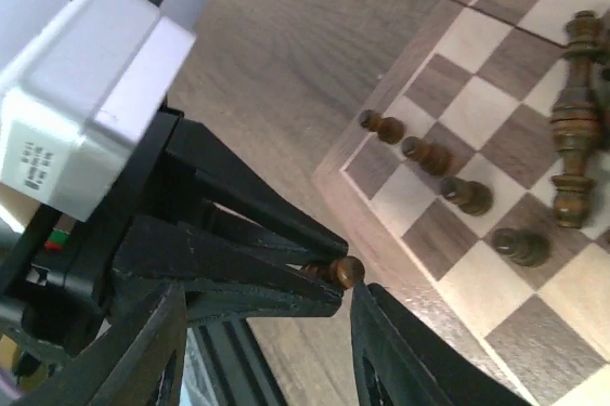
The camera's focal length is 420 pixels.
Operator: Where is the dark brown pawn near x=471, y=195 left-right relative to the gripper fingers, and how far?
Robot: 3.6 in right
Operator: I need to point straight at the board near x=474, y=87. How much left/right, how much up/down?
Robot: 4.2 in right, then 0.4 in up
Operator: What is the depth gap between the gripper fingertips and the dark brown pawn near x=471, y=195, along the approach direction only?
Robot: 3.7 in
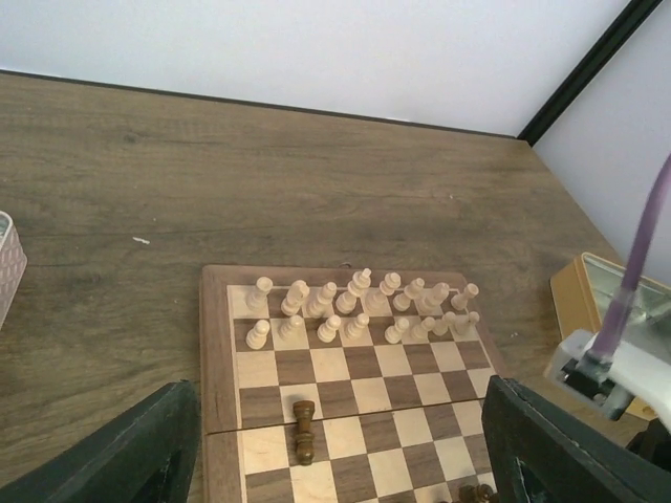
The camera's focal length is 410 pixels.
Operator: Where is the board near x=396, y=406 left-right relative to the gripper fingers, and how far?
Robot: 1.8 in right
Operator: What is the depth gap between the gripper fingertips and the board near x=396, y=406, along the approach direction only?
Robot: 7.3 in
